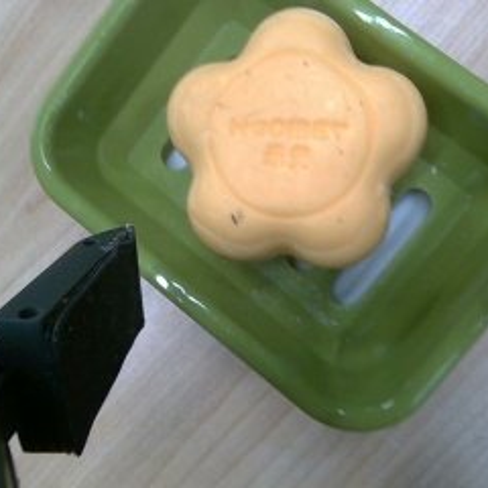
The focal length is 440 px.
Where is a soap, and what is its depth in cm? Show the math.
Position in the image: (297, 139)
Endpoints: (172, 91), (388, 184)
Size in the image = sqrt((388 - 172)^2 + (184 - 91)^2) = 235 px
True size ≈ 5.6 cm
Depth = focal length * true size / size in the image = 440 * 5.6 / 235 = 10.5 cm
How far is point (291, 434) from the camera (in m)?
0.148
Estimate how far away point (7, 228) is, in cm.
16.2
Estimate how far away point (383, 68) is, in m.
0.105
